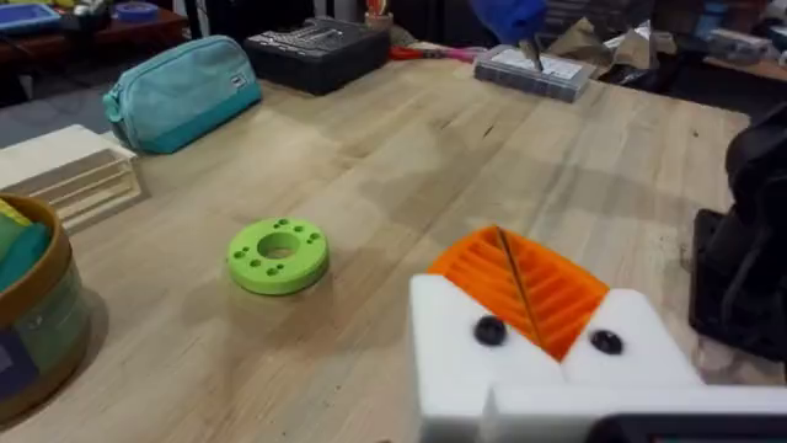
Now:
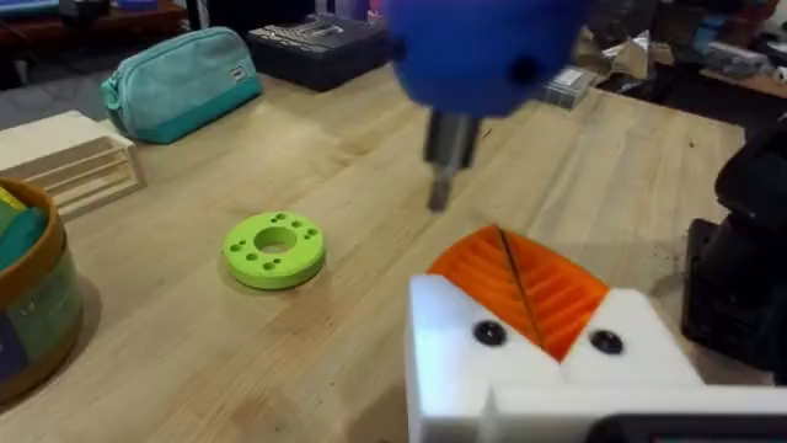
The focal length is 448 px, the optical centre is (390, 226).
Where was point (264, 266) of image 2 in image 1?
[268, 272]
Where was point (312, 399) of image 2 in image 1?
[319, 403]
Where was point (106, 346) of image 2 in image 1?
[114, 356]
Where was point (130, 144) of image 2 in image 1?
[133, 155]
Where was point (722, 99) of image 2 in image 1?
[726, 86]
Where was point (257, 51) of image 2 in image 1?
[256, 57]
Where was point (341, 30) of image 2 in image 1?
[339, 33]
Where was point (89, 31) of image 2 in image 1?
[91, 44]
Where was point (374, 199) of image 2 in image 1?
[376, 201]
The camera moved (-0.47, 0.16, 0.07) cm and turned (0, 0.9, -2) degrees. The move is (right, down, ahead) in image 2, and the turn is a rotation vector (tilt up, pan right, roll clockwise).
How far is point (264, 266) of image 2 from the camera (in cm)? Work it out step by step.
Match in image 1: (268, 272)
Lens distortion: small
With the camera's turn undone = (268, 272) rotated by (0, -0.9, 2) degrees = (259, 268)
Shift in x = 259 - 264 = -5 px, too small to triangulate
Depth by eye ≈ 37.8 cm
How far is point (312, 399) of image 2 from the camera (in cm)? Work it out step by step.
Match in image 1: (319, 403)
Lens distortion: small
With the camera's turn undone = (319, 403) rotated by (0, -0.9, 2) degrees = (306, 401)
Shift in x = 306 - 312 = -6 px, too small to triangulate
Depth by eye ≈ 30.6 cm
